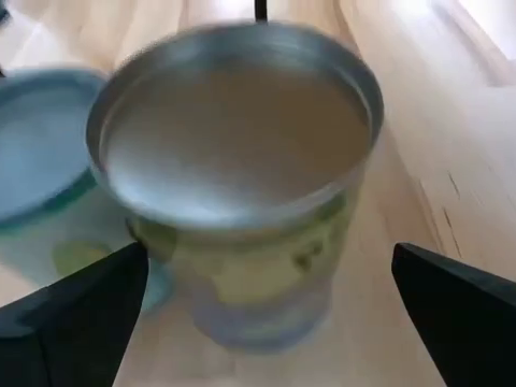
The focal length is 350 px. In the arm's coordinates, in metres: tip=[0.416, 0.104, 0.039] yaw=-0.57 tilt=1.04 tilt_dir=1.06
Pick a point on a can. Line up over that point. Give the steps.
Can: at (0, 183)
Spot straight below the gripper: (277, 312)
Gap right in the image ≈ -0.077 m
Gap up in the image ≈ 0.010 m
Image right, in the arm's axes = (cos(yaw), sin(yaw)) = (cos(-0.57), sin(-0.57)) = (0.842, -0.540)
Image up, in the arm's axes = (-sin(yaw), cos(yaw)) = (0.540, 0.842)
Move = gap right × image right + gap up × image up = -0.077 × (0.842, -0.540) + 0.010 × (0.540, 0.842) = (-0.059, 0.050) m
Target = tip + move = (0.416, 0.104) + (-0.059, 0.050) = (0.357, 0.154) m
Distance to move = √((-0.059)² + 0.050²) = 0.077 m
Lined up to begin with (within 0.02 m)? 0.077 ≥ 0.02, so no
